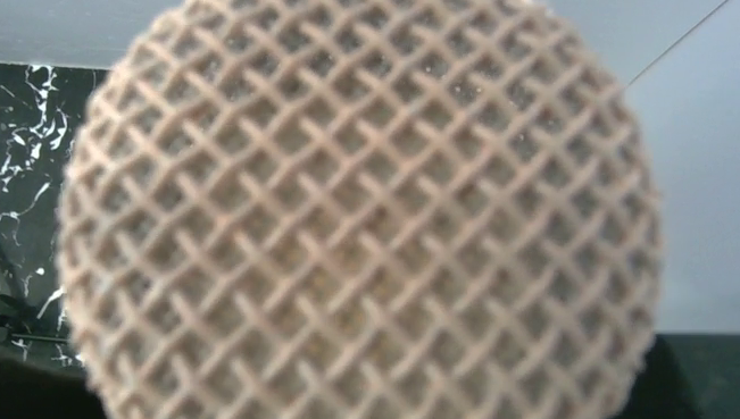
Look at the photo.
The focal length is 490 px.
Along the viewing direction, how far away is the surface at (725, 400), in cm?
3.3
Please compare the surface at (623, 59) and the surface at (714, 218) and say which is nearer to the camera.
surface at (714, 218)
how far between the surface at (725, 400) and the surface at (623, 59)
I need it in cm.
48.0
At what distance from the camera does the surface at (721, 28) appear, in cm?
36.4
